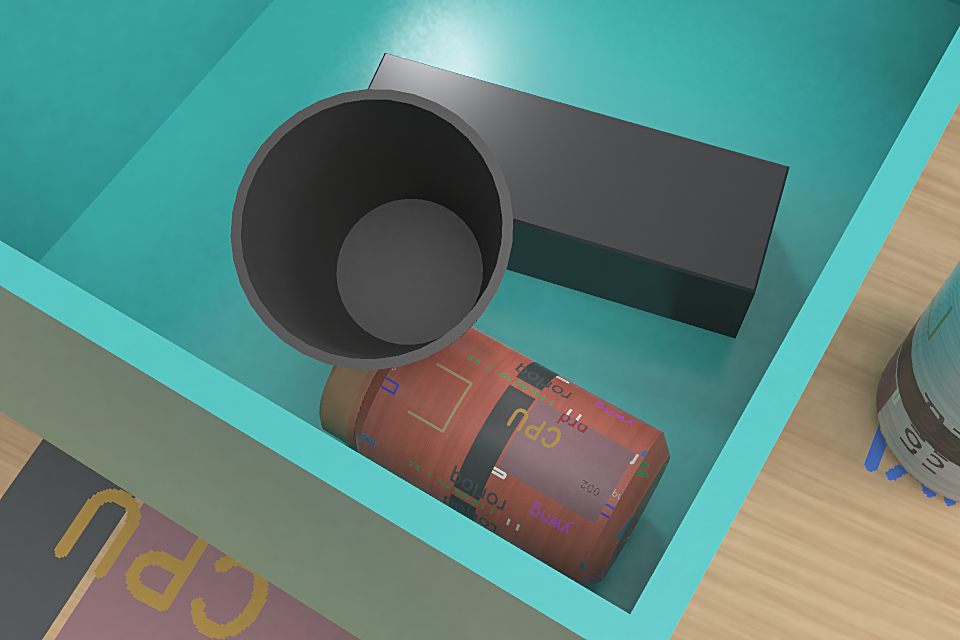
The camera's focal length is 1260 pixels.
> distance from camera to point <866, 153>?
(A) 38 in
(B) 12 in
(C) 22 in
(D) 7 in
C
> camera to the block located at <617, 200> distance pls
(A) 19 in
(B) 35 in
A
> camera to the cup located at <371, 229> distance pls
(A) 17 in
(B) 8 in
A
